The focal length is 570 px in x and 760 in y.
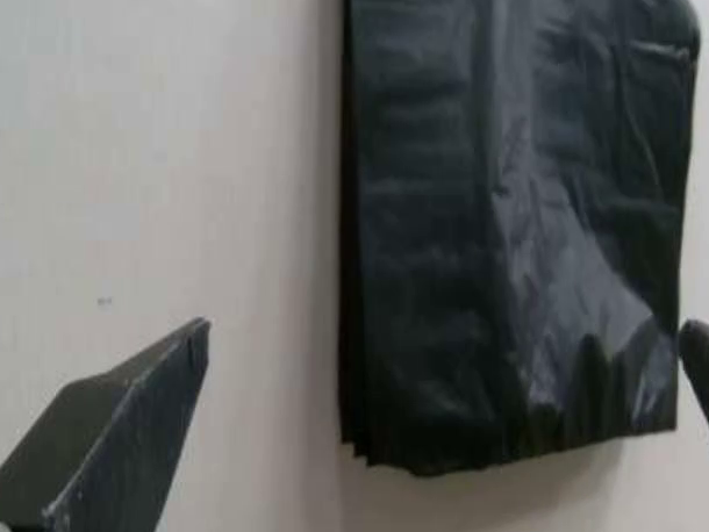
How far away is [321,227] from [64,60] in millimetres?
167

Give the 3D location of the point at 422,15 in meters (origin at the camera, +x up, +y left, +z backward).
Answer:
(0.117, -0.043, -0.361)

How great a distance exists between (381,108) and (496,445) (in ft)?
0.577

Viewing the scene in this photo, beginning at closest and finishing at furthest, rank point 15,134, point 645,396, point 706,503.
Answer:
1. point 15,134
2. point 645,396
3. point 706,503

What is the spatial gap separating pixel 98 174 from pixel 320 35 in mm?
153

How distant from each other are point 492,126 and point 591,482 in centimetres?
27.4

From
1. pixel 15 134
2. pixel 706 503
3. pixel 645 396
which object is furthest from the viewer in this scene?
pixel 706 503

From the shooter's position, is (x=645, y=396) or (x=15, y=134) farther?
(x=645, y=396)

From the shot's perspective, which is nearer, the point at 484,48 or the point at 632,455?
the point at 484,48

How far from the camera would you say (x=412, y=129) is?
1.169ft

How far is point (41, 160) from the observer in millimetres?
338

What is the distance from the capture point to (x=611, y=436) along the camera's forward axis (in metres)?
0.395

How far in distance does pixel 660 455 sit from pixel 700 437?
5.2cm

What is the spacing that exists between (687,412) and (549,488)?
0.165m

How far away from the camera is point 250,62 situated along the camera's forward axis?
37.1cm

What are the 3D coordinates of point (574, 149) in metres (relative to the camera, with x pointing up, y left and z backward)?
(0.062, -0.158, -0.401)

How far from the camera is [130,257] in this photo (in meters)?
0.353

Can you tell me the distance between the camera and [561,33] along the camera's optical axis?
397mm

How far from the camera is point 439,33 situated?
0.363m

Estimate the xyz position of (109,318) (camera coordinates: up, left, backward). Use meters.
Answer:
(-0.025, 0.149, -0.351)

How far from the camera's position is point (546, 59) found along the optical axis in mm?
391

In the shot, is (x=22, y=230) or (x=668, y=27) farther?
(x=668, y=27)

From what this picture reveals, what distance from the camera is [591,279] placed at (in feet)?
1.318
